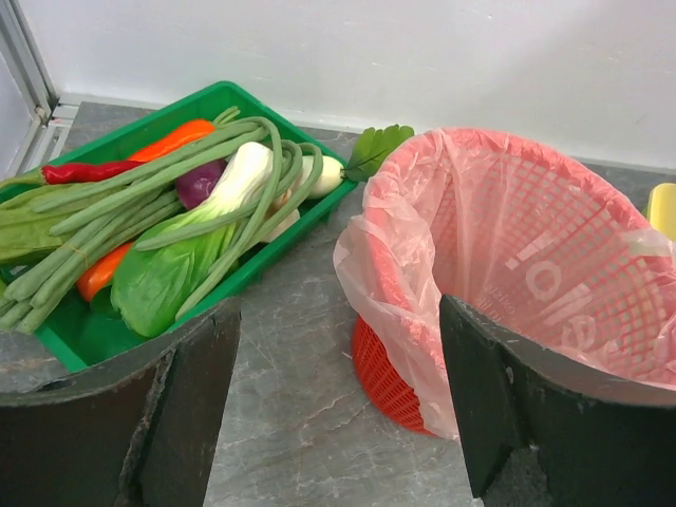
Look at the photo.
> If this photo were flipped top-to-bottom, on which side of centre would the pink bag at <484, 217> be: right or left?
Right
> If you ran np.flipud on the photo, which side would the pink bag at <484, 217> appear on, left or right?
Right
